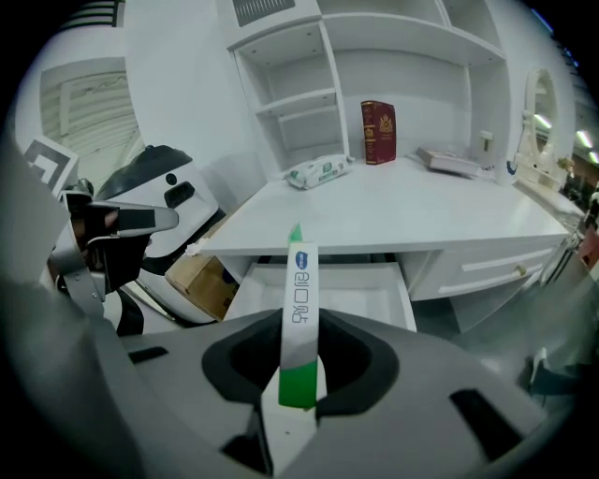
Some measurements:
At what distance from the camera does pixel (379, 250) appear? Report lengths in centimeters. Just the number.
15.9
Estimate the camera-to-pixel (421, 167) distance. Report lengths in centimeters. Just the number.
37.3
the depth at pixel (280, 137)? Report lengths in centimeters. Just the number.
56.2
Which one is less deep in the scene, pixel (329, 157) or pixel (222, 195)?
pixel (329, 157)
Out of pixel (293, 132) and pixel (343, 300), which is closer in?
pixel (343, 300)
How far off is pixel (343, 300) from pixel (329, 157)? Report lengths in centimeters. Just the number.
37.0
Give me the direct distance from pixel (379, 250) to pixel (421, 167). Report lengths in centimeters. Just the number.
46.5
